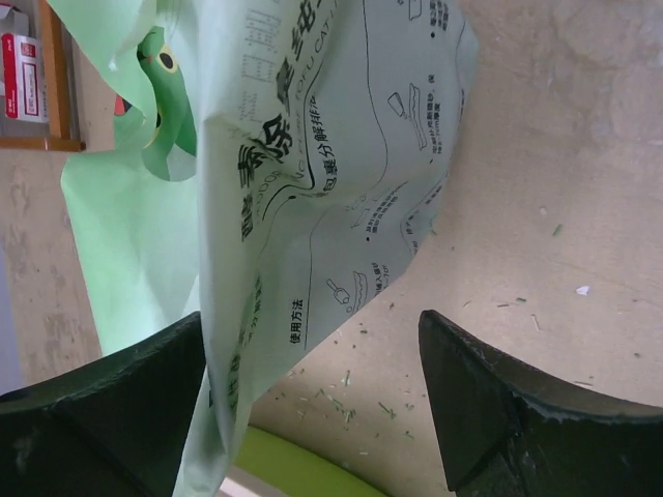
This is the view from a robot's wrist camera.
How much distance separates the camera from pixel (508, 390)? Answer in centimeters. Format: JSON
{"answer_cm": 7.8}

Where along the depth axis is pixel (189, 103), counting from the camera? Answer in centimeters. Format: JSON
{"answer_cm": 16.7}

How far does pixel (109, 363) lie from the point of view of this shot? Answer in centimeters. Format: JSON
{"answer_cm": 9.3}

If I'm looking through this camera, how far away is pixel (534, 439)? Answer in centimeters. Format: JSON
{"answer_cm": 6.8}

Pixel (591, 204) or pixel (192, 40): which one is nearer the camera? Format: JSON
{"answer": "pixel (192, 40)"}

